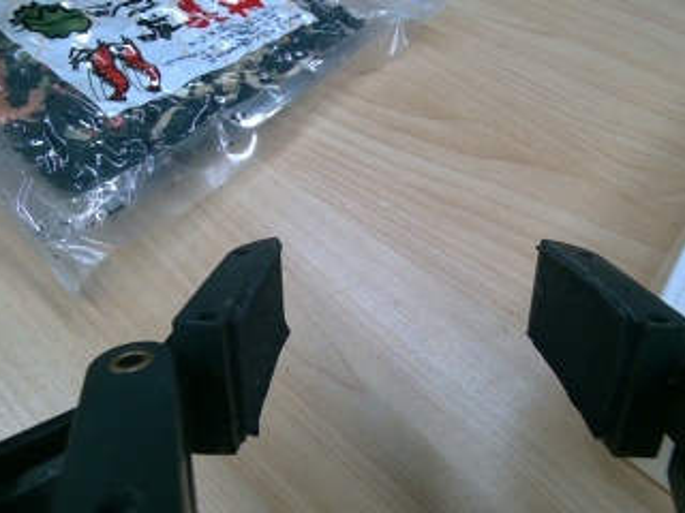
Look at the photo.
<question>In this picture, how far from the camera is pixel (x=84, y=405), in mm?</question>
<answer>That's 62 millimetres.</answer>
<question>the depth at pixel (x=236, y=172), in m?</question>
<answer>Depth: 0.194 metres.</answer>
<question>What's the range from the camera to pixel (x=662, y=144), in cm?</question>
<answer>About 20.8 centimetres.</answer>
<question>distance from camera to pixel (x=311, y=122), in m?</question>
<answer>Around 0.211 metres.</answer>
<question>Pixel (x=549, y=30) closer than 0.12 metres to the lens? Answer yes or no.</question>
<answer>no</answer>
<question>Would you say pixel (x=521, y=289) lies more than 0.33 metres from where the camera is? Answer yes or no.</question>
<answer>no</answer>
